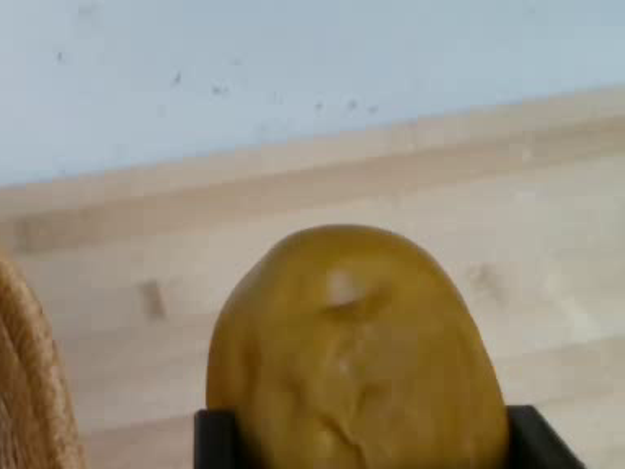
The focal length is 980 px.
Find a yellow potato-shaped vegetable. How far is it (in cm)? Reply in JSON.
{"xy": [351, 365], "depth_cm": 16.2}
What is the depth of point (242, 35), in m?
0.552
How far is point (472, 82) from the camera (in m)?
0.528
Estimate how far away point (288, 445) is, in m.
0.162
